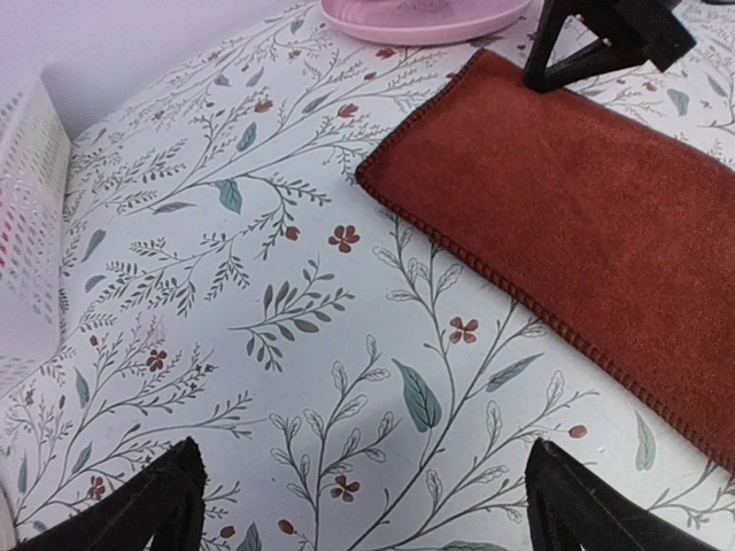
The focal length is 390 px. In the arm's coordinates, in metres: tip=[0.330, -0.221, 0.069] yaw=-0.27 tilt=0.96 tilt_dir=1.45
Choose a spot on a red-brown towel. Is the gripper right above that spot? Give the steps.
Red-brown towel: pixel (590, 215)
Spot straight below the gripper: (396, 466)
Offset right in the picture ≈ 0.104 m
Offset up in the picture ≈ 0.109 m
Picture right, in the arm's axes = (cos(yaw), sin(yaw)) = (cos(-0.27), sin(-0.27)) = (0.964, -0.267)
Picture up, in the arm's axes = (-sin(yaw), cos(yaw)) = (0.267, 0.964)
Move = offset right × picture right + offset up × picture up = 0.104 × (0.964, -0.267) + 0.109 × (0.267, 0.964) = (0.129, 0.077) m
New position = tip + move = (0.330, -0.221) + (0.129, 0.077) = (0.459, -0.144) m
Distance to move = √(0.129² + 0.077²) = 0.150 m
Lined up (within 0.02 m)? 0.150 ≥ 0.02, so no
